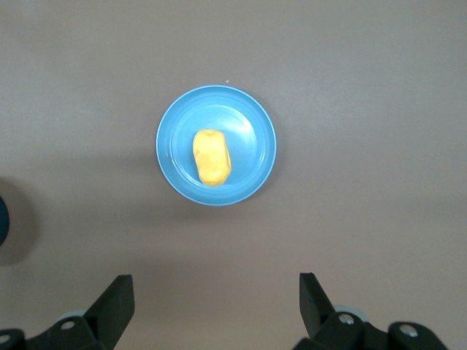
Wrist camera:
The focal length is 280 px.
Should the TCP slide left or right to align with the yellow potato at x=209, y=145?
left
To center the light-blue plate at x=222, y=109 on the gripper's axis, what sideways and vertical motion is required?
left: 6 millimeters, up: 135 millimeters
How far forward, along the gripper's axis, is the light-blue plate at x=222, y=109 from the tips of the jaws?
about 322 millimeters
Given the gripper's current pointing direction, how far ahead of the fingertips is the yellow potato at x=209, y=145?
about 282 millimeters
